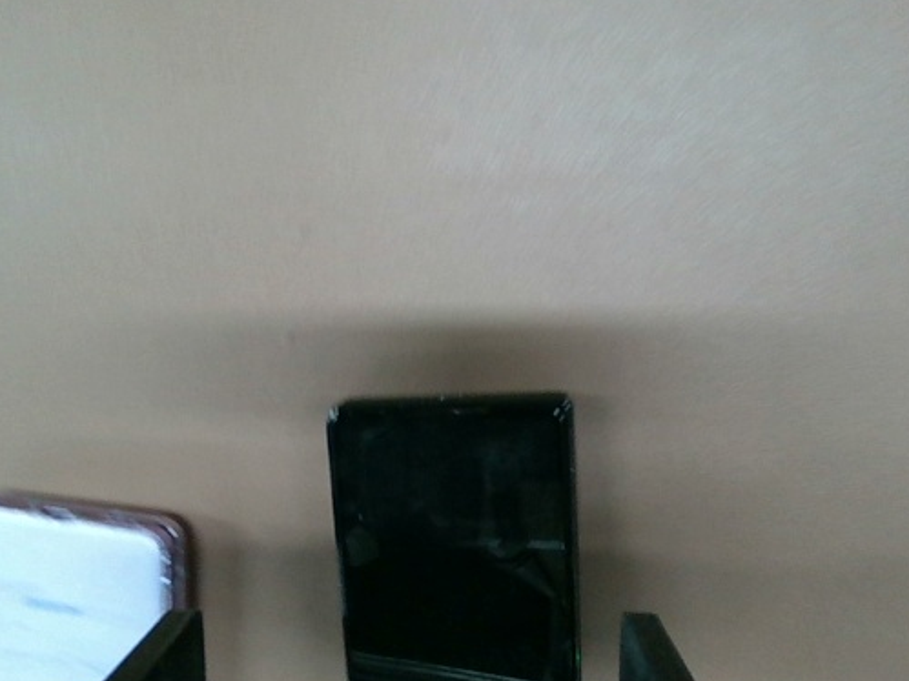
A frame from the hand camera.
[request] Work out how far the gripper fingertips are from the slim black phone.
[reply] 3.0 centimeters.
